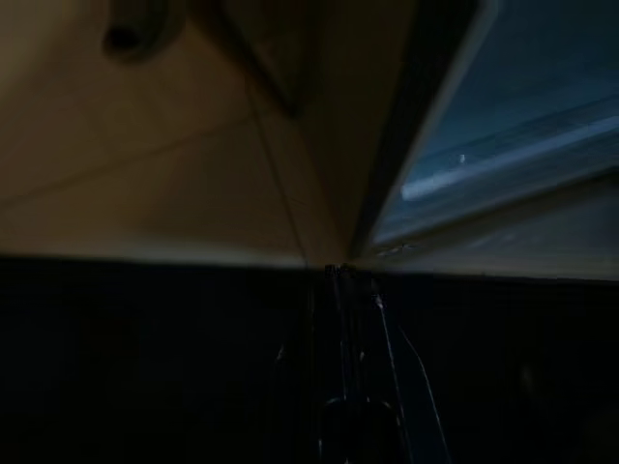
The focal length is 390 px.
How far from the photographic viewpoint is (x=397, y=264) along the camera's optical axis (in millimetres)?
637

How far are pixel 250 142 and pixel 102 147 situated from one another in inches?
12.23

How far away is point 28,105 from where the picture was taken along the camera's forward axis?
79.1 cm

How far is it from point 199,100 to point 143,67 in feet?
0.477

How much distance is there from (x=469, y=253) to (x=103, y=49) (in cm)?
83.2

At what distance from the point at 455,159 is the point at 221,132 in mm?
499

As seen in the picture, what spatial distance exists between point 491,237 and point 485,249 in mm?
25

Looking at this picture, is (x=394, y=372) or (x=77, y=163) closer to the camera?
(x=394, y=372)

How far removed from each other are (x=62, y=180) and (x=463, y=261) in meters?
0.785

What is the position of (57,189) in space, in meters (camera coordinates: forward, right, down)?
(0.768, -0.513, -0.085)

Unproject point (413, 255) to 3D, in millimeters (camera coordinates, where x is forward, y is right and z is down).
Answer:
(637, 171, 39)

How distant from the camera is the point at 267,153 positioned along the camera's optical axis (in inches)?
28.63

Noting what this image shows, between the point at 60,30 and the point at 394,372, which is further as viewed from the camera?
the point at 60,30

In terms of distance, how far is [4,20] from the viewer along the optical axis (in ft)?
2.695

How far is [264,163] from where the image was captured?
722 millimetres

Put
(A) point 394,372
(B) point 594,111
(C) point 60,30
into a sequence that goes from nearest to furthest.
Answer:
(A) point 394,372, (B) point 594,111, (C) point 60,30

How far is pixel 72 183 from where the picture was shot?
76.7cm

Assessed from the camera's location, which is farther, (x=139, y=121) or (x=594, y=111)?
(x=139, y=121)

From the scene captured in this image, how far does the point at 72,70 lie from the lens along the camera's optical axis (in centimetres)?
79.5

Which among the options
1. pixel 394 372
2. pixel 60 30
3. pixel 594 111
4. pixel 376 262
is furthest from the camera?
pixel 60 30

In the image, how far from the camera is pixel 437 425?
0.204 ft

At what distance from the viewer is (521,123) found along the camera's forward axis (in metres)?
0.404

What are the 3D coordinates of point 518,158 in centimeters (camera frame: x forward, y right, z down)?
(40.5, 22.2, -7.9)
